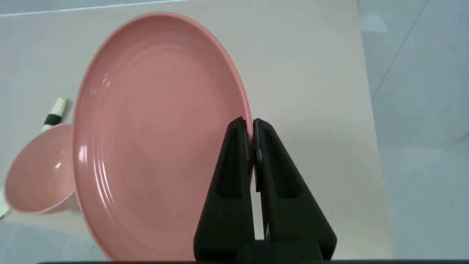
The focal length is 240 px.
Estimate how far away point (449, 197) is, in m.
0.952
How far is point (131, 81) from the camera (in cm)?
17.8
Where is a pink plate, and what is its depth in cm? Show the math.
Pixel: (39, 184)
Opposite edges: (37, 137), (40, 212)
Span in pixels = √((40 - 37)² + (212 - 137)²) = 75 px
True span ≈ 12.7 cm
Depth = focal length · true span / span in pixels = 240 · 12.7 / 75 = 40.6 cm
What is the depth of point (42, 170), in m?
0.414
